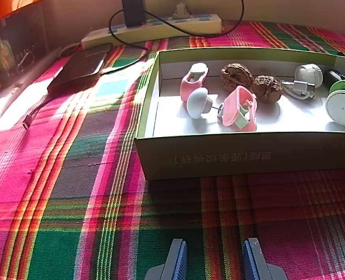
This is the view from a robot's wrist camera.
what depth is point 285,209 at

13.1 cm

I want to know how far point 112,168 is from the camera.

17.8 cm

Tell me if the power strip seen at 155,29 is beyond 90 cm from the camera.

no

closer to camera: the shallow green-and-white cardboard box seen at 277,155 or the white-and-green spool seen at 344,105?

the shallow green-and-white cardboard box

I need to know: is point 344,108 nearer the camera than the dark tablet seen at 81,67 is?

yes

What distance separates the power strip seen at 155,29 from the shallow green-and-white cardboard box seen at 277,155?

35.5 cm

